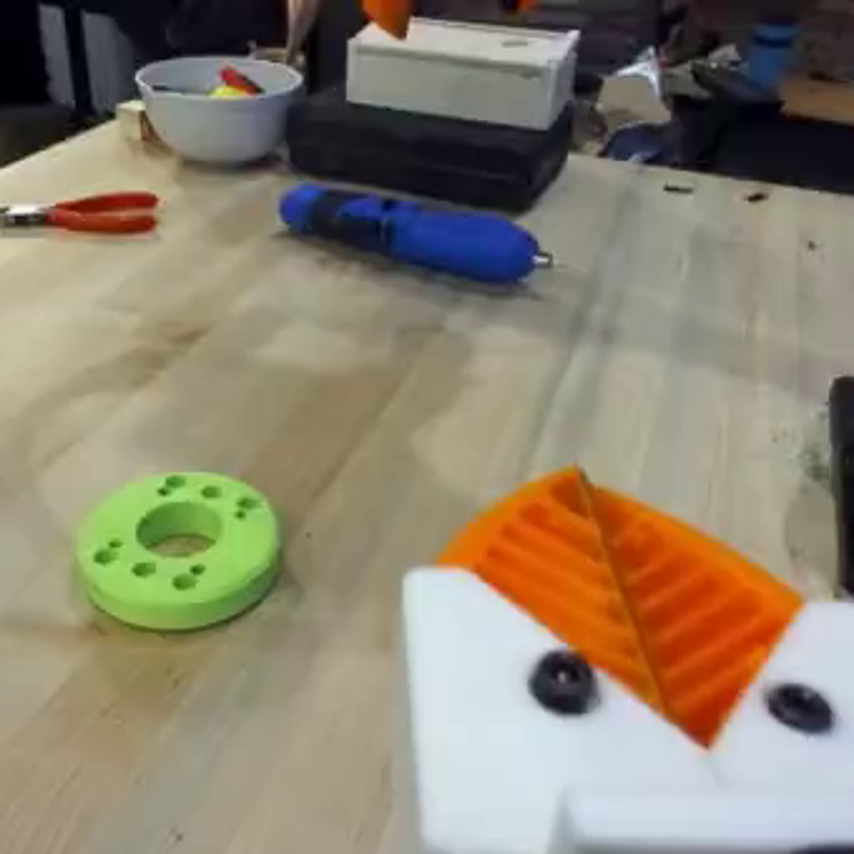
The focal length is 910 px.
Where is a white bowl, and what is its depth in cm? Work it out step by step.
Location: (219, 129)
Opposite edges: (146, 109), (287, 109)
Size in pixels = 287 - 146 = 141 px
Actual size ~ 12.5 cm
Depth = focal length * actual size / size in pixels = 910 * 12.5 / 141 = 80.7 cm
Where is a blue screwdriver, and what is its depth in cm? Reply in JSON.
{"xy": [475, 247], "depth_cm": 64.6}
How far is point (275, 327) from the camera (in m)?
0.60
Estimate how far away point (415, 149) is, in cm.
79.0
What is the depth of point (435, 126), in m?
0.79
